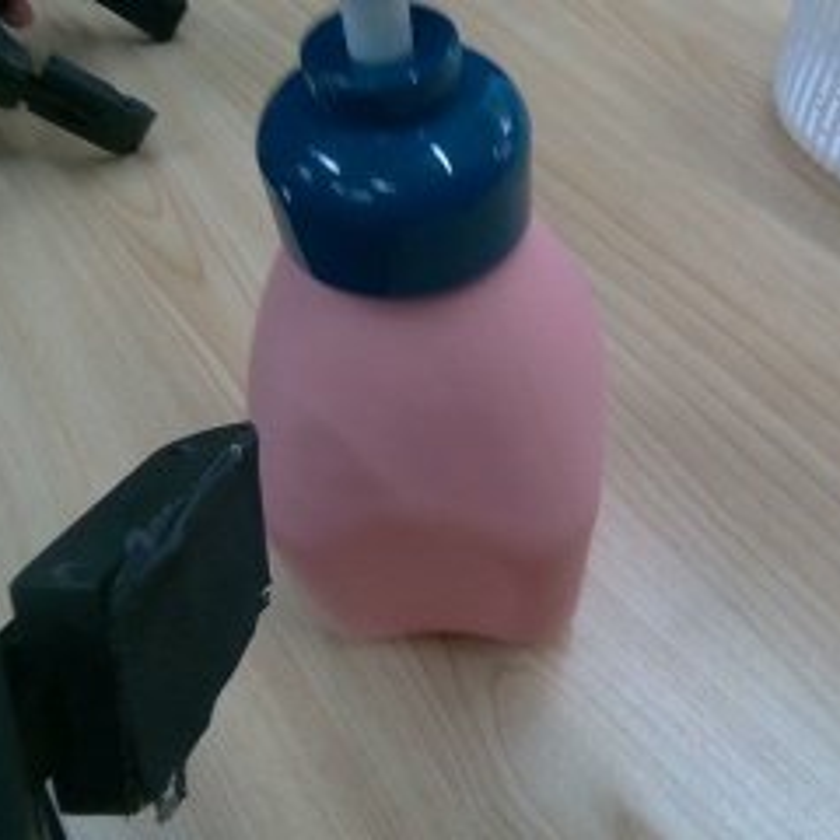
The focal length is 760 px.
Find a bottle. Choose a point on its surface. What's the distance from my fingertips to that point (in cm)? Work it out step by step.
Where the fingertips would meet: at (552, 463), depth: about 11.2 cm
Bottle: at (428, 376), depth: about 11.3 cm
Ahead = object depth - fingertip depth = 11.3 - 11.2 = 0.1 cm
Right of the fingertips: about -1.8 cm
Down from the fingertips: about -1.3 cm
Total distance = sqrt(ahead^2 + right^2 + down^2) = sqrt(0.1^2 + (-1.8)^2 + (-1.3)^2) = 2.2 cm
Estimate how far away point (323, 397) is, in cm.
11.8
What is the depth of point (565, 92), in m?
0.319
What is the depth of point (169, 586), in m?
0.071
